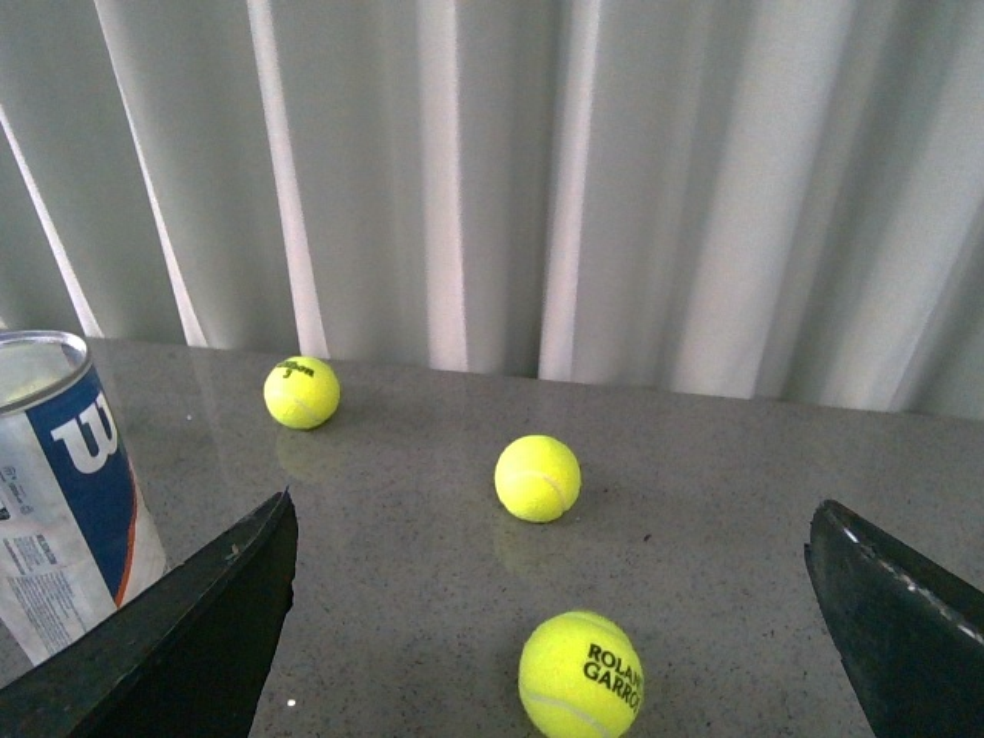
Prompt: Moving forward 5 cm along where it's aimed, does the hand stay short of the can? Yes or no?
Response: yes

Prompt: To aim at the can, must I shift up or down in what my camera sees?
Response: down

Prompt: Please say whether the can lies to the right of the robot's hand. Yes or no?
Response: no

